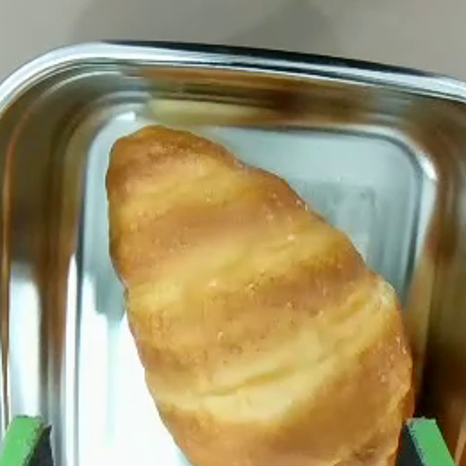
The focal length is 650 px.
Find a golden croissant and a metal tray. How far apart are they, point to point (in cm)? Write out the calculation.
Golden croissant: at (259, 341), depth: about 14.1 cm
Metal tray: at (16, 243), depth: about 15.3 cm
Offset across the image: about 6.2 cm
Depth offset = 15.3 - 14.1 = 1.2 cm
Distance = sqrt(offset across the image^2 + depth offset^2) = sqrt(6.2^2 + 1.2^2) = 6.3 cm
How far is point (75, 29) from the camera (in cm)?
17.3
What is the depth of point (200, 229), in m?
0.145
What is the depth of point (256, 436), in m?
0.143
